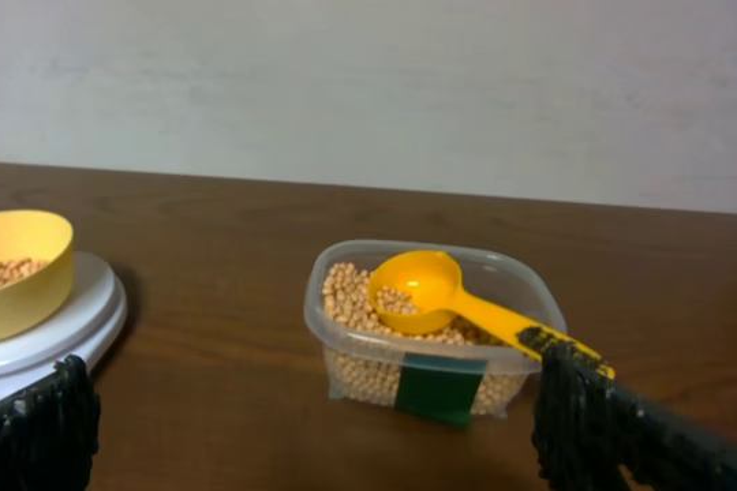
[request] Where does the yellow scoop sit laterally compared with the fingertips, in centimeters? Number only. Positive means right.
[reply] +8.3
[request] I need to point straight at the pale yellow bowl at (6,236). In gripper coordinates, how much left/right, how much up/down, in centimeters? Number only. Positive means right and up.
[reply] [-23.7, -6.7]
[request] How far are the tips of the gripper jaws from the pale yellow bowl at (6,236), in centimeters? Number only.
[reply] 34.5
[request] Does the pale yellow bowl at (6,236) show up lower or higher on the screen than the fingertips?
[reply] higher
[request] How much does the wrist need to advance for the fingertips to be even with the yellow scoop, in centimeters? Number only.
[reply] 21.5
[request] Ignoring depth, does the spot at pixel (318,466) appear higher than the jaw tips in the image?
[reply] no
